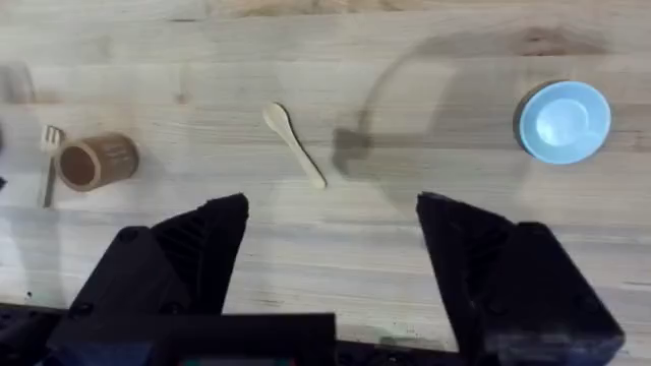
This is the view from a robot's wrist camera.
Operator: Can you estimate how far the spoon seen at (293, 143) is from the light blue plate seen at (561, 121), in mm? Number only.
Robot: 273
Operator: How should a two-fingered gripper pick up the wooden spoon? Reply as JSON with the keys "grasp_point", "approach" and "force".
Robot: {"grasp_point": "middle of the handle", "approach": "from above, with the fingers closing across the handle's narrow width", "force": "gentle"}
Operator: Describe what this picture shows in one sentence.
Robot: A black two-fingered gripper is open above a pale wooden surface holding a wooden spoon, a wooden fork, a brown cylindrical cup on its side and a light blue round dish.
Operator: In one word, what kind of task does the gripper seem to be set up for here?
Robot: Grasping
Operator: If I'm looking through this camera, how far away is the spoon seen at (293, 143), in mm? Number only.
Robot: 414
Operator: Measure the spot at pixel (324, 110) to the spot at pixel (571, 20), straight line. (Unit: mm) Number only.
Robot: 249
